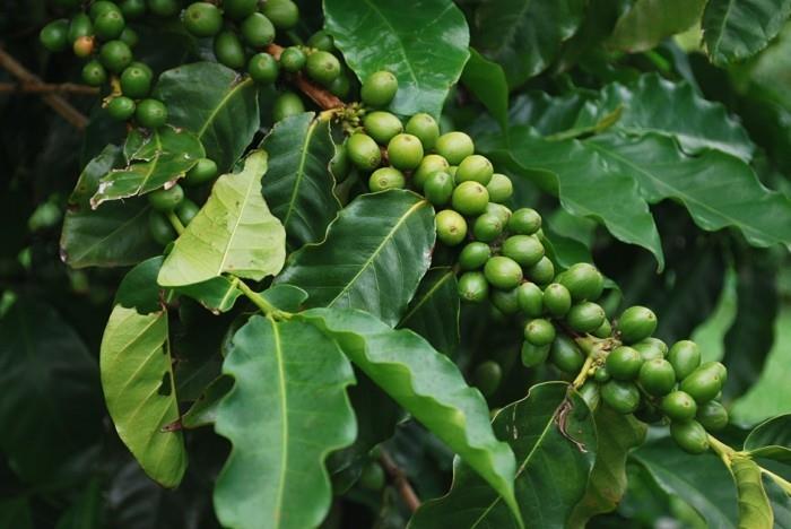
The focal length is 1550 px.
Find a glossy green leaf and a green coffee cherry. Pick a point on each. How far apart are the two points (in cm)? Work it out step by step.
Glossy green leaf: pixel (423, 390), depth ~ 50.1 cm
Green coffee cherry: pixel (583, 282), depth ~ 57.1 cm
Gap in the image plane ~ 6.9 cm
Depth gap = 57.1 - 50.1 = 7.0 cm
Straight-line distance = sqrt(gap in the image plane**2 + depth gap**2) = sqrt(6.9**2 + 7.0**2) = 9.8 cm
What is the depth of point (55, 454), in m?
0.804
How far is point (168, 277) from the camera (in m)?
0.542
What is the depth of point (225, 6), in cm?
62.3
